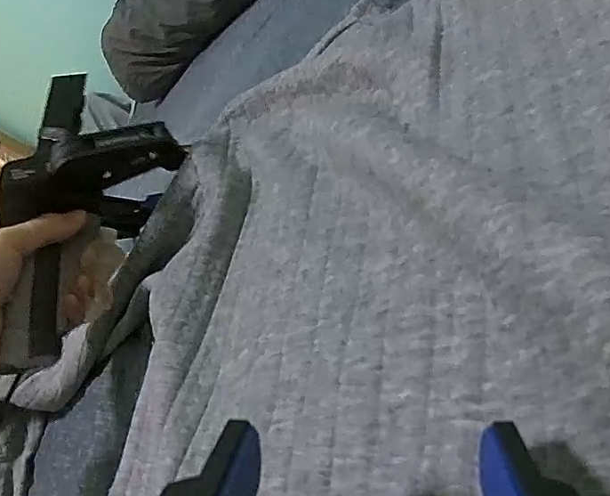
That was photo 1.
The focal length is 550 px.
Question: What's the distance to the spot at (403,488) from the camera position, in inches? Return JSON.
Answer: {"result_in": 5.5}

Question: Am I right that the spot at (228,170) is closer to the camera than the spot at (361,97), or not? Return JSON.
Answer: {"result": false}

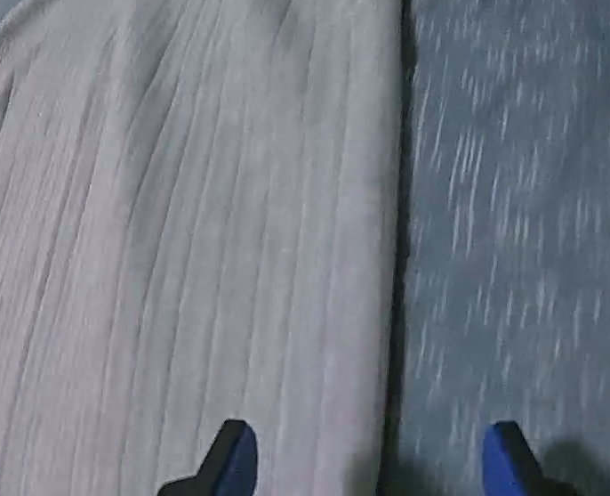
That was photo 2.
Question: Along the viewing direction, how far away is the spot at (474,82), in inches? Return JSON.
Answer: {"result_in": 8.2}

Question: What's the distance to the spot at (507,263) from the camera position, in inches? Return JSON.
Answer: {"result_in": 6.5}

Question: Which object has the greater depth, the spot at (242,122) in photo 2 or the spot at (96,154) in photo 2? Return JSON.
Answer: {"result": "spot at (96,154) in photo 2"}

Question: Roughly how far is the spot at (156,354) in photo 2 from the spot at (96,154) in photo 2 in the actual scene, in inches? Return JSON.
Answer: {"result_in": 6.2}

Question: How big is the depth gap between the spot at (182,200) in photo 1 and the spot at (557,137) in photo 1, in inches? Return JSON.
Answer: {"result_in": 8.2}

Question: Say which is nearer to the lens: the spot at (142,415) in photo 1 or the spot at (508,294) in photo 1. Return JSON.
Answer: {"result": "spot at (508,294) in photo 1"}

